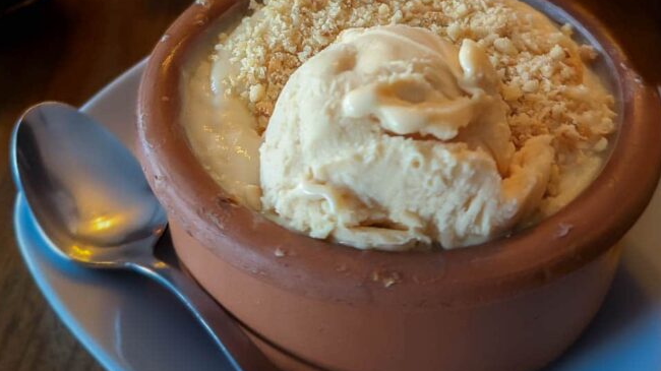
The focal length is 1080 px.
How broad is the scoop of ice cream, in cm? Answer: 5.1 centimetres
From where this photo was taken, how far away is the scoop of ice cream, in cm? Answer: 24.3 centimetres
